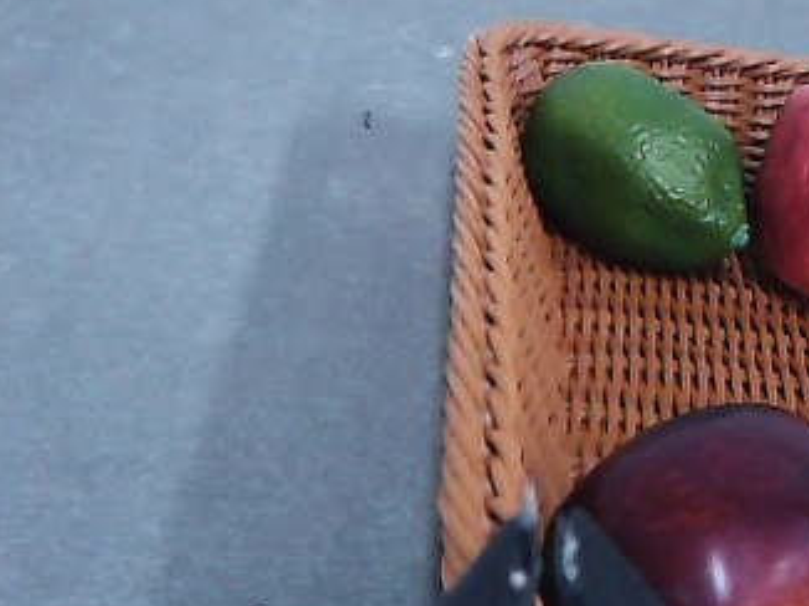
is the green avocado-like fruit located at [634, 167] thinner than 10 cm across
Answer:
Yes
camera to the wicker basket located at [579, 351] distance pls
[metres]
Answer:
~0.333 m
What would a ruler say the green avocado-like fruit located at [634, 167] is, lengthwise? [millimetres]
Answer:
~81 mm
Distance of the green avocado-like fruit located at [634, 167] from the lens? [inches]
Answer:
~13.8 in
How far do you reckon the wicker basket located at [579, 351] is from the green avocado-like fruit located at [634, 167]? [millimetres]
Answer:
~61 mm
